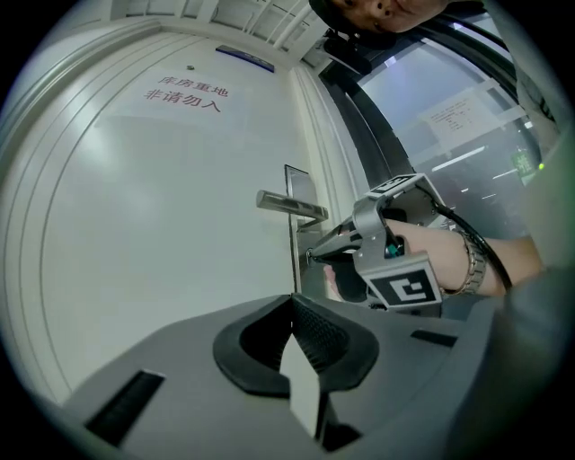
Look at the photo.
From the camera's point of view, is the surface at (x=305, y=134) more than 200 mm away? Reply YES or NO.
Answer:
YES
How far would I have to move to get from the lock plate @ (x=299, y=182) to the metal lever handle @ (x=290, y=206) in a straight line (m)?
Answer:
Approximately 0.13 m.
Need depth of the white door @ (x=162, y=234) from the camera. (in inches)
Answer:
5 in.
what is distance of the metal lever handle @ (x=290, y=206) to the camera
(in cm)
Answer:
18 cm from the camera.
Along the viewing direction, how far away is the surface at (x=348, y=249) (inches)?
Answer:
Somewhere near 7 in.
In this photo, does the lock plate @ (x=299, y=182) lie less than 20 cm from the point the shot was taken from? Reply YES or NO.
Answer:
NO
